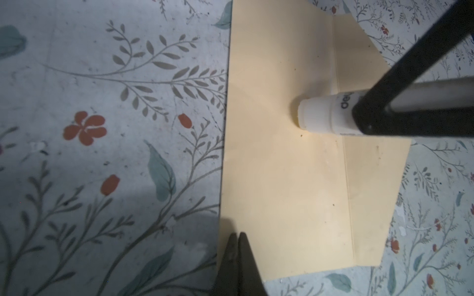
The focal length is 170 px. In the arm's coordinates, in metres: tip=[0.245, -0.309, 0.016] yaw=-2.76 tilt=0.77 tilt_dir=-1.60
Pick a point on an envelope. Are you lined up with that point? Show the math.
Envelope: pixel (310, 188)
Where the gripper would land if lowered vertically: (232, 241)
Offset right in the image ≈ 0.061 m
Offset up in the image ≈ 0.028 m
Image right, in the arm's axes = (cos(yaw), sin(yaw)) = (cos(-2.76), sin(-2.76)) = (-0.928, -0.372)
Image up, in the arm's axes = (-sin(yaw), cos(yaw)) = (0.372, -0.928)
Move = offset right * image right + offset up * image up = 0.061 * (-0.928, -0.372) + 0.028 * (0.372, -0.928) = (-0.046, -0.049) m
New position = tip + move = (0.245, -0.309) + (-0.046, -0.049) = (0.199, -0.358) m
Distance to move = sqrt((-0.046)^2 + (-0.049)^2) = 0.067 m
Lined up (within 0.02 m)? 0.067 >= 0.02, so no
